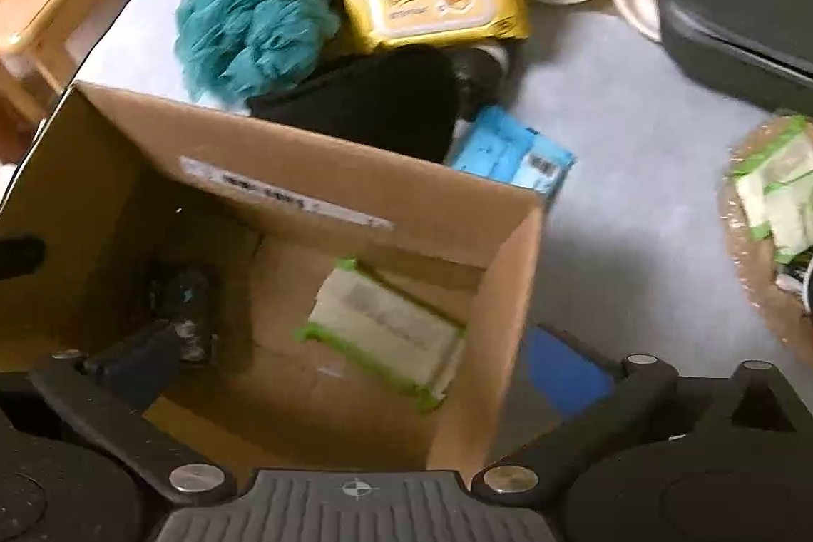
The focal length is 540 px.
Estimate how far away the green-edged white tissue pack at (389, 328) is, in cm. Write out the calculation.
Actual size: about 5.4 cm
Endpoints: (367, 369), (408, 296)
Apparent size = sqrt((408 - 367)^2 + (369 - 296)^2) = 84 px
Depth = focal length * actual size / apparent size = 540 * 5.4 / 84 = 34.7 cm
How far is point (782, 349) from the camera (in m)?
0.297
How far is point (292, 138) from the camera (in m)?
0.236
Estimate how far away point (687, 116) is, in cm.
38.7
